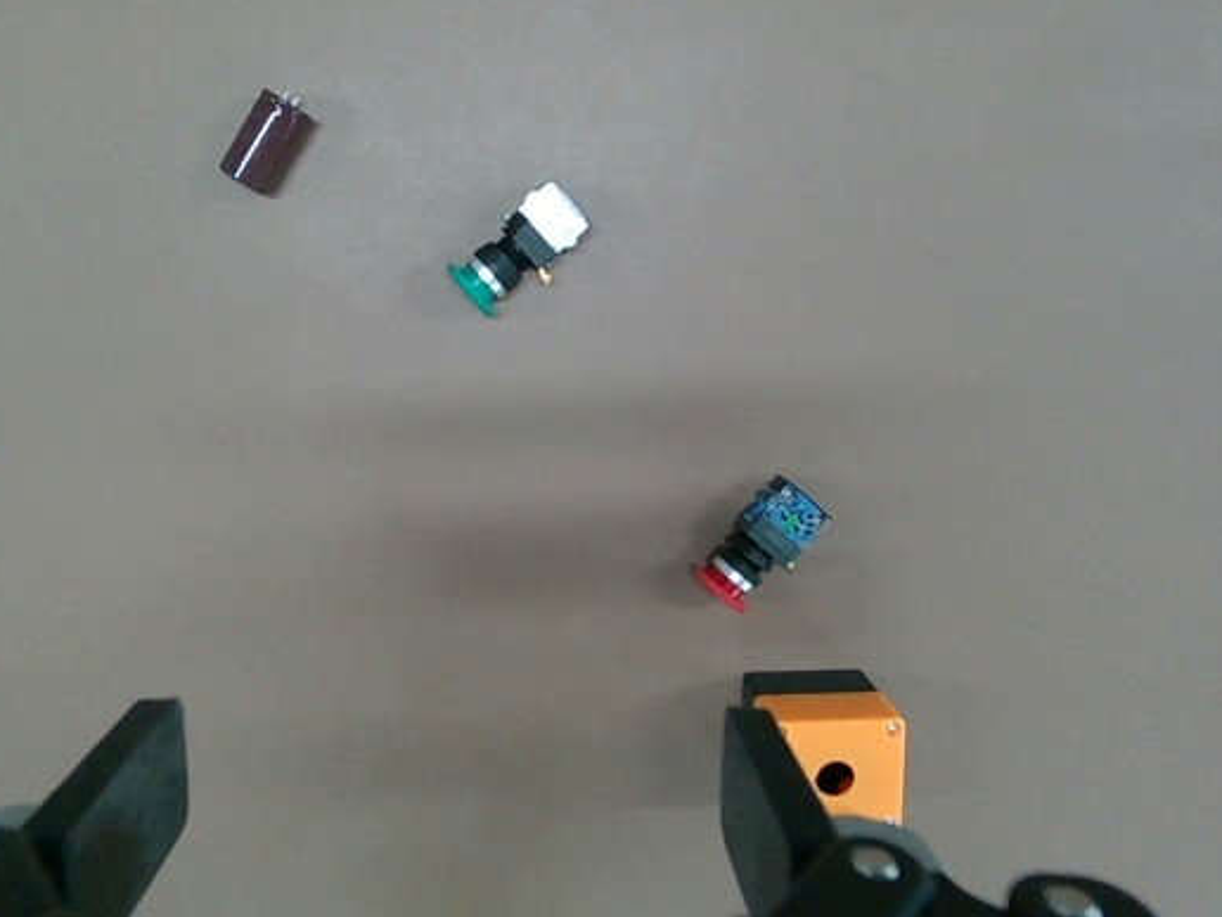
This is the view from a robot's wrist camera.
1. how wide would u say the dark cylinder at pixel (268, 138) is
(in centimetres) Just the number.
3.5
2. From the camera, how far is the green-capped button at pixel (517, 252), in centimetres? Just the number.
50.5
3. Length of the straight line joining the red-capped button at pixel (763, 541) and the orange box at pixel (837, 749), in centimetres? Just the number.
12.1
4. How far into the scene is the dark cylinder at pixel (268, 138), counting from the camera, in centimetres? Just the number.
49.7
